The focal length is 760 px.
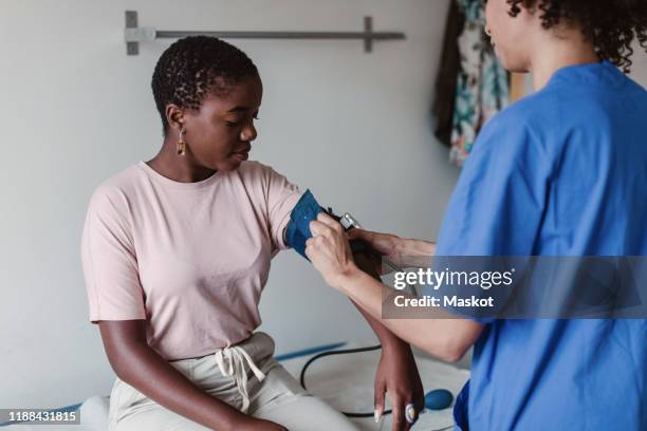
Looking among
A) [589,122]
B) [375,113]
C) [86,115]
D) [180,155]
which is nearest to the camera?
[589,122]

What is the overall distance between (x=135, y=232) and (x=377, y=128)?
1.39 metres

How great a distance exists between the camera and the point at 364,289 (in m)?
1.06

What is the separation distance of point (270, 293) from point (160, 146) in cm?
60

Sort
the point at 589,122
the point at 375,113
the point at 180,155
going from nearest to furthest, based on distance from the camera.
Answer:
the point at 589,122 < the point at 180,155 < the point at 375,113

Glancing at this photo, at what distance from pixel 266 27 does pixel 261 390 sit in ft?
4.00

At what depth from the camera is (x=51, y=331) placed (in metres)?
2.06

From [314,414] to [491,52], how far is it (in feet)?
5.29

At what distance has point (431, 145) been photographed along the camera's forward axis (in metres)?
2.79

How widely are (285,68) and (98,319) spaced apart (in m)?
1.24

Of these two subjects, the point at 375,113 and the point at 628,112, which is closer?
the point at 628,112

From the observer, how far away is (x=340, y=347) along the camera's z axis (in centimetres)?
228

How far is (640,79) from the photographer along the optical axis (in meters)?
2.11

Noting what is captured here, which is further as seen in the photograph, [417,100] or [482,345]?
[417,100]

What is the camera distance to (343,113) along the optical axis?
254 centimetres

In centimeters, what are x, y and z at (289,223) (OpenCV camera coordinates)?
(-7, 2, 150)

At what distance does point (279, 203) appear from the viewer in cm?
155

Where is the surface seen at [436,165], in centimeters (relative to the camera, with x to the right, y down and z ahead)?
(42, -19, 282)

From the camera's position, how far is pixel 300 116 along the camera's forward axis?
8.02 feet

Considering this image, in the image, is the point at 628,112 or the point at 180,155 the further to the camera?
the point at 180,155

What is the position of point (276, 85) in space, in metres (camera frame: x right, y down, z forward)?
(-0.15, -0.41, 2.38)

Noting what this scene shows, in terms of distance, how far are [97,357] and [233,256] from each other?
0.88m

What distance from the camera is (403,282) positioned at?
4.13 ft
